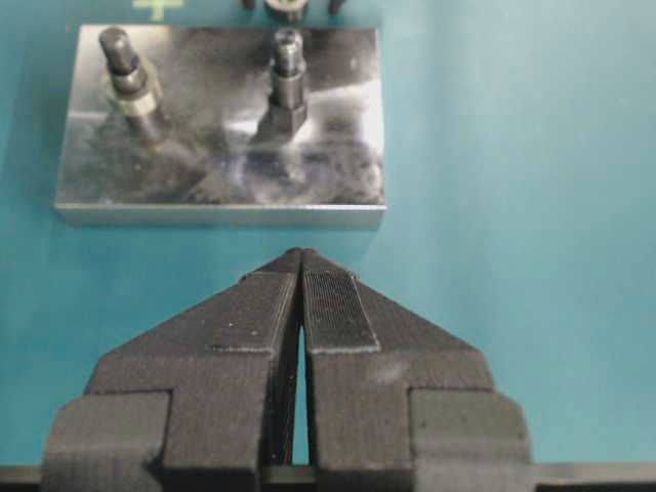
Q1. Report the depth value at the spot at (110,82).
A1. Estimated at 30.0 cm.

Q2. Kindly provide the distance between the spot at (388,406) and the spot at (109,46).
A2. Around 22.9 cm.

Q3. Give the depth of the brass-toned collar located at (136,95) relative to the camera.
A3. About 29.2 cm from the camera.

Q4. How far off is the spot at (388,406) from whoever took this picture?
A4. I'd say 7.6 cm.

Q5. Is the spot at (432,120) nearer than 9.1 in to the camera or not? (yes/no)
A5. no

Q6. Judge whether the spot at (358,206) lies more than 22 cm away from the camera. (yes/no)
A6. yes

